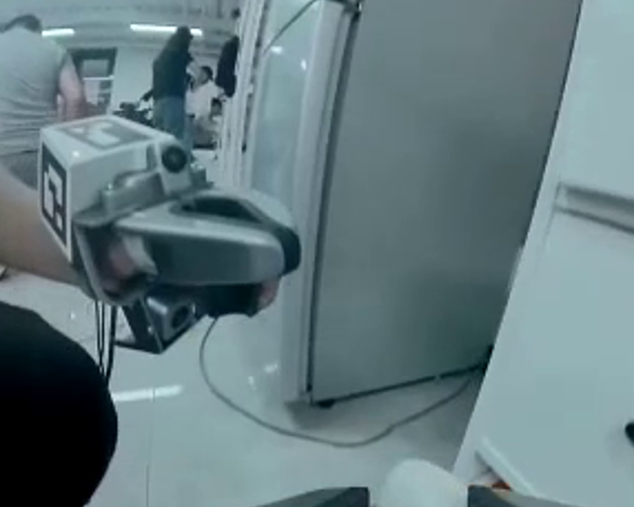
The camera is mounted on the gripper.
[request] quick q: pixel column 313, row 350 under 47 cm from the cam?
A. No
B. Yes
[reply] A
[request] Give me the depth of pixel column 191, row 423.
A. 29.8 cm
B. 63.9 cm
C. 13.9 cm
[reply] B
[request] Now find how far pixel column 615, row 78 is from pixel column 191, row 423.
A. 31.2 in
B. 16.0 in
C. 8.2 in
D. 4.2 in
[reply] A
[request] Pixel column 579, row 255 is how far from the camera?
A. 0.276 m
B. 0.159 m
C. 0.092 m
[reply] B
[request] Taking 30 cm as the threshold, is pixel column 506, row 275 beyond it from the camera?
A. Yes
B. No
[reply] A
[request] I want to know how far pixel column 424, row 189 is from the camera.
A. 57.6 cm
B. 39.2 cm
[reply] A
